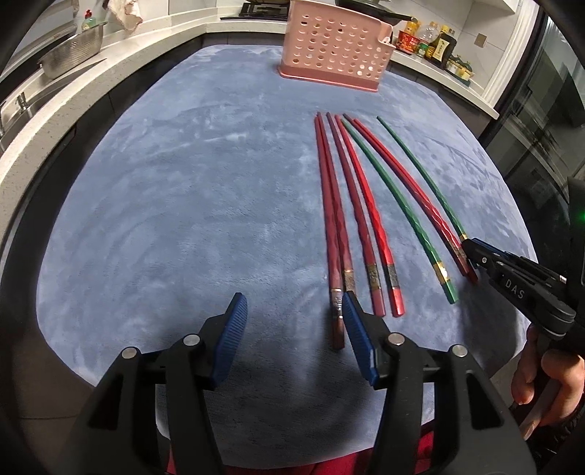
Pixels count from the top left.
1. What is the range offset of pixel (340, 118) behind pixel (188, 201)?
9 cm
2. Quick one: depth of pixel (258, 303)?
14 cm
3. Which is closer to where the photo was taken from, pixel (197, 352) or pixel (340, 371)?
Pixel (197, 352)
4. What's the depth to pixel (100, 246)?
13 cm
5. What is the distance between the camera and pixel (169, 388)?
5 cm
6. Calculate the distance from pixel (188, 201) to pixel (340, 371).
16 cm
